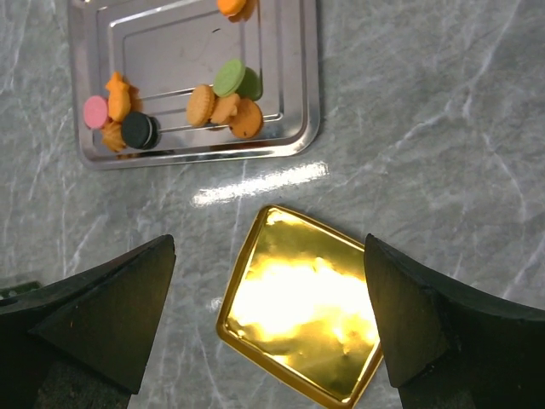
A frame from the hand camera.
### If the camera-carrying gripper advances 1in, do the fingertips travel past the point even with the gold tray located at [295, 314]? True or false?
false

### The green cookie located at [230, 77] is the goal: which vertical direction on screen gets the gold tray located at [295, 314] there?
up

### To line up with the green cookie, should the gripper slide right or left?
left

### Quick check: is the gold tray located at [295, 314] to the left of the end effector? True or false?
false

